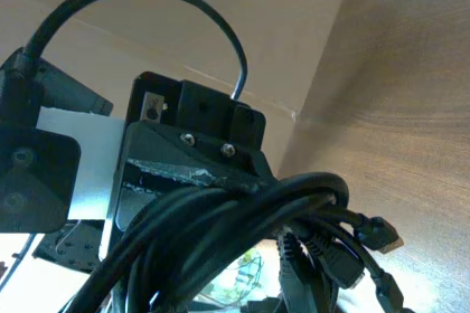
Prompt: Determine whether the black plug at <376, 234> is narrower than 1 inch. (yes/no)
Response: yes

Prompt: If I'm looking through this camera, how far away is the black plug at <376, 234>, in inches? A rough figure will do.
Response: about 7 inches

